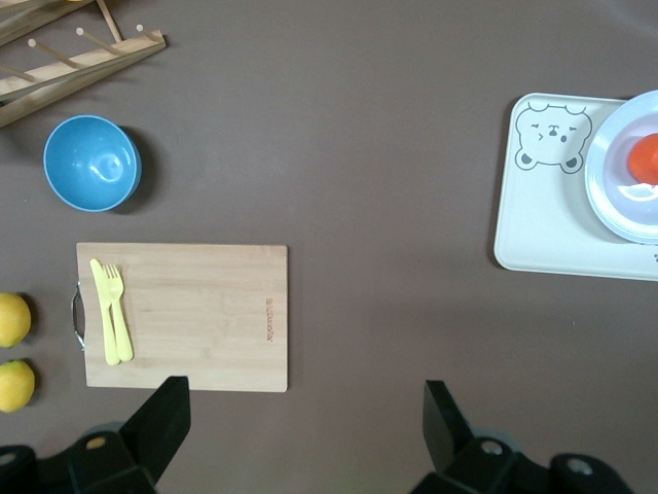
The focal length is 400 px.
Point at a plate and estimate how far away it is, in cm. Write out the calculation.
Position in the image: (624, 203)
Endpoints: (621, 105), (621, 237)
Size in pixels = 237 - 105 = 132 px
Physical size ≈ 19.7 cm
Depth = focal length × physical size / size in pixels = 400 × 19.7 / 132 = 59.7 cm
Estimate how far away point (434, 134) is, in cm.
60.3
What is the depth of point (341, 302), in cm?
63.6
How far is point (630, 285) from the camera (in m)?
0.630
